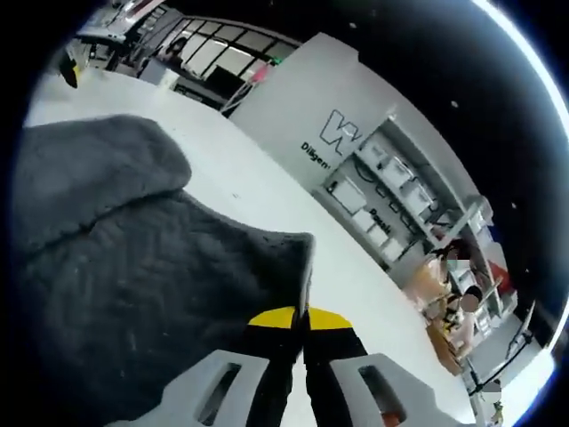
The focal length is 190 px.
Q: Pixel (x=244, y=102) — depth in metres?
A: 2.31 m
Q: Pixel (x=325, y=63) — depth in metres?
A: 1.98 m
Q: Pixel (x=279, y=87) — depth in metres?
A: 2.19 m
Q: Pixel (x=362, y=353) — depth in metres?
A: 0.06 m
Q: Pixel (x=433, y=209) — depth in metres?
A: 2.22 m
Q: Pixel (x=386, y=148) — depth in metres?
A: 2.18 m
Q: Q: distance between pixel (x=362, y=353) and pixel (x=325, y=63) in metres?
A: 3.07 m
